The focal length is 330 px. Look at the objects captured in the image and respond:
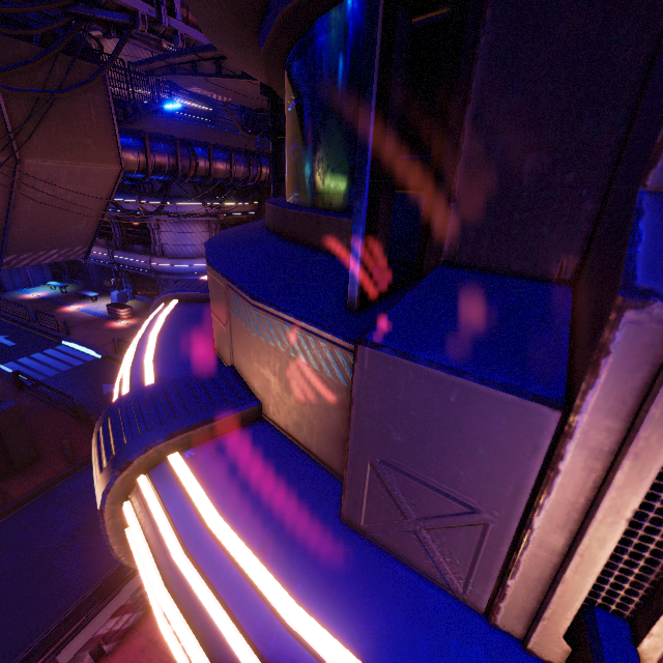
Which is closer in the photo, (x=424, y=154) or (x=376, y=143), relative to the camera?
(x=376, y=143)

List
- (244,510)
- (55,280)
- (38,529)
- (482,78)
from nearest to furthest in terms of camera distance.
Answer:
(482,78)
(244,510)
(38,529)
(55,280)

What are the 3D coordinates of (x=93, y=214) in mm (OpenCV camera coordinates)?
(-8634, -4232, 12039)

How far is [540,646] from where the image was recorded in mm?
888

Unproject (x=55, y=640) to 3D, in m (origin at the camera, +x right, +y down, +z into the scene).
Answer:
(-6.94, 7.78, 8.34)

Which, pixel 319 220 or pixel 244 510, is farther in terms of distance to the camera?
pixel 319 220

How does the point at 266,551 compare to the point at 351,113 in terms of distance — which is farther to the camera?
the point at 351,113

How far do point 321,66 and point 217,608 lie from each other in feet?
8.50

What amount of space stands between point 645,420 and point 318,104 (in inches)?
87.5

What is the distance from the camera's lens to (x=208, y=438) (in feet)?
5.31

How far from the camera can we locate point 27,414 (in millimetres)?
15766

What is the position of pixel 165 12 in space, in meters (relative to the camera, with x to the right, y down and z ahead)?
(-3.94, -7.56, 7.86)

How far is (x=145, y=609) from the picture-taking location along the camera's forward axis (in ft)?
28.7

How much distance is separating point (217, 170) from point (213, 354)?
1778 centimetres

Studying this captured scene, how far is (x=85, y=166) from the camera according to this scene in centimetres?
1014

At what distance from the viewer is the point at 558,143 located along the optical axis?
38.8 inches

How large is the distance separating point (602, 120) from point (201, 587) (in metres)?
1.82

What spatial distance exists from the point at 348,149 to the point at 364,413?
1554 millimetres

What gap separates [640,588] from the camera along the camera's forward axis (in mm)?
768

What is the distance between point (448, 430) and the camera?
0.87m

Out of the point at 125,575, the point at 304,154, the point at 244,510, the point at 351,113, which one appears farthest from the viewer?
the point at 125,575

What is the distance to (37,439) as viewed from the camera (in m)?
14.3

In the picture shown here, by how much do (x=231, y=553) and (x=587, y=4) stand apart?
75.3 inches
